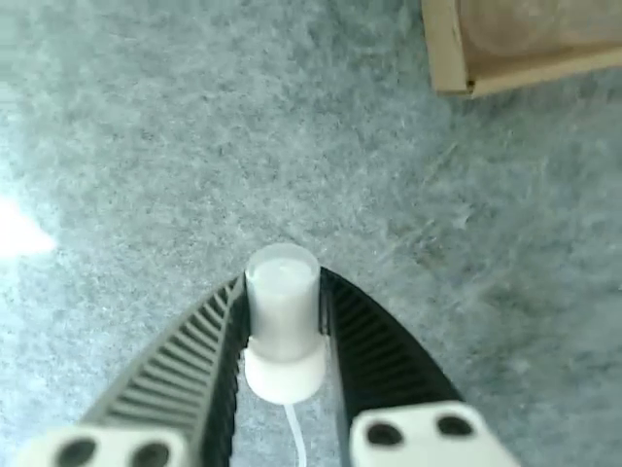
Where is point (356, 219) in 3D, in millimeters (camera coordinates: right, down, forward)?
(22, -9, 210)

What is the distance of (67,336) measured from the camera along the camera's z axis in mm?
244

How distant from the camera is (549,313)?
0.23 meters

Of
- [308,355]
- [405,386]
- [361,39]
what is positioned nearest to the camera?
[405,386]

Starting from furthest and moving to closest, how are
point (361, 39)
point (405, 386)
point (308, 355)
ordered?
point (361, 39), point (308, 355), point (405, 386)

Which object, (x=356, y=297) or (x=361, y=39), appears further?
(x=361, y=39)

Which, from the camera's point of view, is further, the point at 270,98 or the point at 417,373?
the point at 270,98

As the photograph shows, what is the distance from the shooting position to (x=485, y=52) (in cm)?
18.3

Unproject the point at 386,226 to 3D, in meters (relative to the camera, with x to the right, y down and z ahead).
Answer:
(0.036, -0.006, 0.211)

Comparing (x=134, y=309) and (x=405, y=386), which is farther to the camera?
(x=134, y=309)

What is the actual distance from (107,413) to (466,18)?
18.3 cm

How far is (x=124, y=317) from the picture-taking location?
9.37 inches

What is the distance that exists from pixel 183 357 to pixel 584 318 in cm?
21.5

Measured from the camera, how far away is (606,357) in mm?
236

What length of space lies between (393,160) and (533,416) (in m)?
0.17

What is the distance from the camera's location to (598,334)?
0.23 meters

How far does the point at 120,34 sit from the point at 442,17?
5.22 inches

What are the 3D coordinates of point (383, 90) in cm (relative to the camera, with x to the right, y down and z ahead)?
(3.1, -6.2, 18.7)

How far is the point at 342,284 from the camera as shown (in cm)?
12.4

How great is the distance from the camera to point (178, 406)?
0.274 feet

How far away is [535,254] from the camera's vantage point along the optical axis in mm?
215

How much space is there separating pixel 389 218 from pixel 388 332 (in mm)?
113

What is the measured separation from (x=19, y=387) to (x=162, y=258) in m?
0.13
